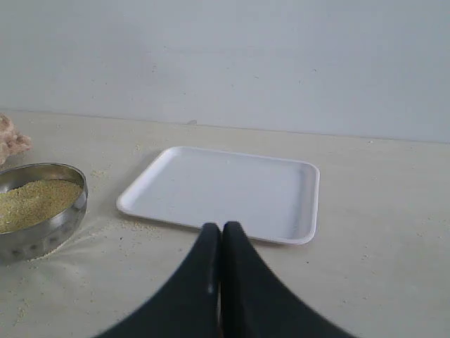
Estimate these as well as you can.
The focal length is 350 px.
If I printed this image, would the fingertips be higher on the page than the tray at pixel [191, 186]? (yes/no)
no
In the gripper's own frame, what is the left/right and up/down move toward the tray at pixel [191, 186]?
left 4.3cm, down 15.6cm
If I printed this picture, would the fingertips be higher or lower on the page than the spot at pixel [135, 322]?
higher
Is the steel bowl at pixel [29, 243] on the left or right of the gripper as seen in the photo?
left
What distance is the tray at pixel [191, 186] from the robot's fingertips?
40.5cm
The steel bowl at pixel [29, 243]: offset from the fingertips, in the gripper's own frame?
left 19.4cm, down 13.5cm, forward 20.1cm
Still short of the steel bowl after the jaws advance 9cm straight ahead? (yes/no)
yes
